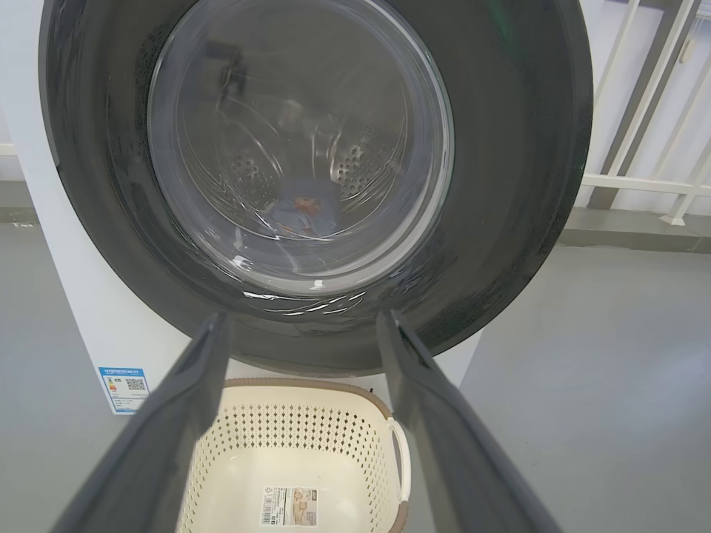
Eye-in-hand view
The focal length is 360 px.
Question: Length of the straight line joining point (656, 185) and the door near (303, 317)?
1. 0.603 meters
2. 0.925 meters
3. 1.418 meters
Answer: 3.

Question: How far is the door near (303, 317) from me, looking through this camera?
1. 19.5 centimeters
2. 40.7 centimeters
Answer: 2.

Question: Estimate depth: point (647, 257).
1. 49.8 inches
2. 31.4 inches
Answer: 1.

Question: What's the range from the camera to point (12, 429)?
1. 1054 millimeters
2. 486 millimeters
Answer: 2.

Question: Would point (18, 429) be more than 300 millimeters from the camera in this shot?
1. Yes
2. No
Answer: 1.

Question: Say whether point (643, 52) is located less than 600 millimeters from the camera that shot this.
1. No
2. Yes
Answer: 1.

